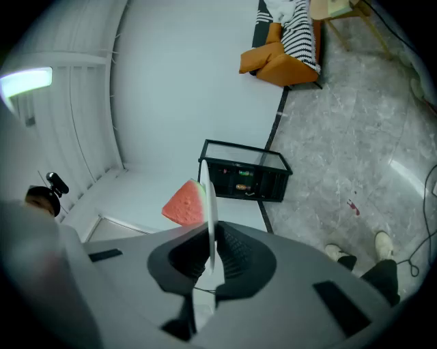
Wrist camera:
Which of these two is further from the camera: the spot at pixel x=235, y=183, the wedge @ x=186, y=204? the spot at pixel x=235, y=183
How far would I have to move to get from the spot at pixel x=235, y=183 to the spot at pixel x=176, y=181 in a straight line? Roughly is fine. 109 cm
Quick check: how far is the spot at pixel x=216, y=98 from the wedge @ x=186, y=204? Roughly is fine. 146 cm
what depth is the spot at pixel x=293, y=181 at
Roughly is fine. 100 cm
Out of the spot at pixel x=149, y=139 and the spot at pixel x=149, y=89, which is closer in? the spot at pixel x=149, y=89
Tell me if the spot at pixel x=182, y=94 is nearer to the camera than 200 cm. yes
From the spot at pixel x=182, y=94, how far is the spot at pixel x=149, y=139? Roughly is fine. 86 cm
